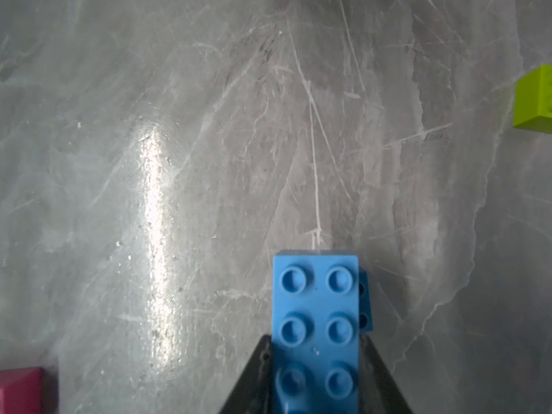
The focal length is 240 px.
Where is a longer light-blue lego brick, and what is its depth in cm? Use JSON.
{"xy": [314, 279], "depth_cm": 8.4}
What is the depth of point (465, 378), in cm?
16.0
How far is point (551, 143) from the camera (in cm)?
17.3
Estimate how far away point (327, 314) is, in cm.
8.2
